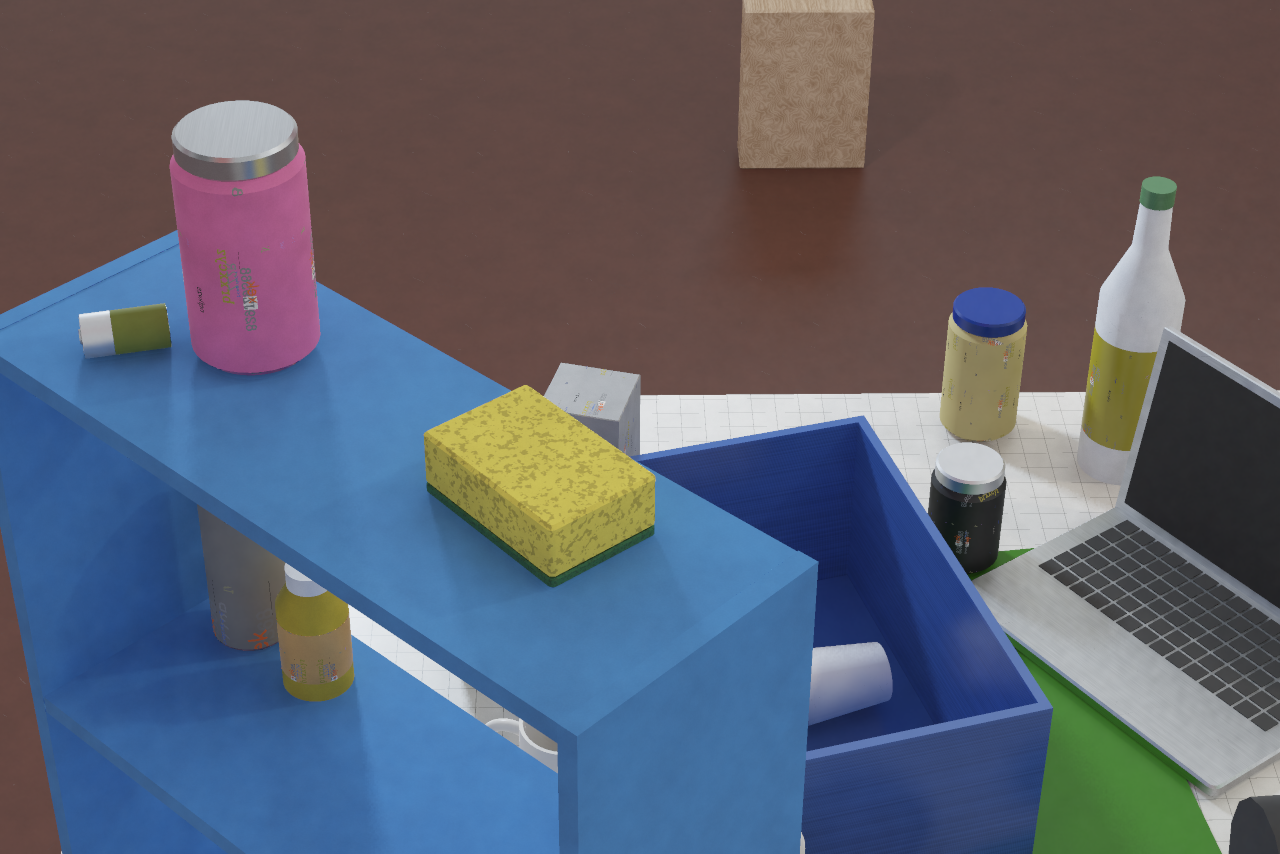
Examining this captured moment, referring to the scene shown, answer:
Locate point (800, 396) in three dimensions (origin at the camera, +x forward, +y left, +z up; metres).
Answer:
(2.374, -0.157, 0.030)

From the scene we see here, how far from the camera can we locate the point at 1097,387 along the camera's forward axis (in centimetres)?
221.8

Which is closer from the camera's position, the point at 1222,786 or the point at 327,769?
the point at 327,769

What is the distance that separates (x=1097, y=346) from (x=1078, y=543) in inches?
7.18

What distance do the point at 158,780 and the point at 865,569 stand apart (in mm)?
763

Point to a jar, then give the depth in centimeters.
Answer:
[245, 237], 133.2 centimeters

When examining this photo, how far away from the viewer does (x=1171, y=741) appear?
1961 millimetres

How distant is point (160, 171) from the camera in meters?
4.212

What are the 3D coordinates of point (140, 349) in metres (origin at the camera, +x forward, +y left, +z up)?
(1.403, 0.289, 0.045)

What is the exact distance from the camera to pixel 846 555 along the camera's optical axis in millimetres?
2130

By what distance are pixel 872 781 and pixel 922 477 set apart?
570mm

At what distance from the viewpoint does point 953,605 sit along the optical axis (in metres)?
1.899

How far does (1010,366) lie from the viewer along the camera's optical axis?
7.425 feet

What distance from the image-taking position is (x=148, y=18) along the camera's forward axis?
15.379 feet

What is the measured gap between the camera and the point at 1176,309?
2.159m

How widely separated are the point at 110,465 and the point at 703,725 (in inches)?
19.52

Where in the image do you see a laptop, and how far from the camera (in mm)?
(1172, 578), 2127 mm

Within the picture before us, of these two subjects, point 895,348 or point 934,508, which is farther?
point 895,348

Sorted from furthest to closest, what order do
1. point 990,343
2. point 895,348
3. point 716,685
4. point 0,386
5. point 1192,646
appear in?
point 895,348 → point 990,343 → point 1192,646 → point 0,386 → point 716,685
